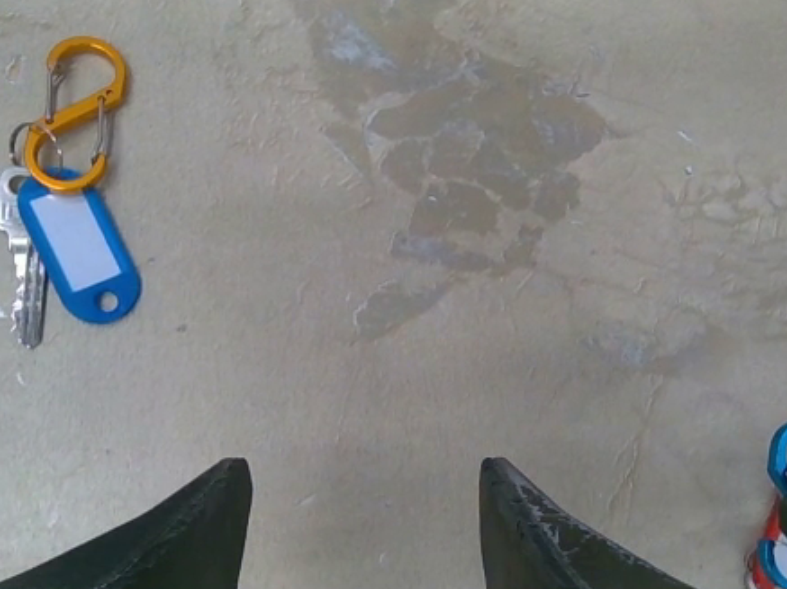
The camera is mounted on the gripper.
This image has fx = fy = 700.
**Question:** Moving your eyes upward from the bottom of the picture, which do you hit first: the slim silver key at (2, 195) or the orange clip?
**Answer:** The slim silver key

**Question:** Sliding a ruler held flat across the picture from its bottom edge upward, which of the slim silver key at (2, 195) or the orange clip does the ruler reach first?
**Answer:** The slim silver key

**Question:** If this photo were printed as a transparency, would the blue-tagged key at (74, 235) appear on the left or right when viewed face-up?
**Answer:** Left

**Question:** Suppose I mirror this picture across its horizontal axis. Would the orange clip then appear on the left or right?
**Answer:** Left

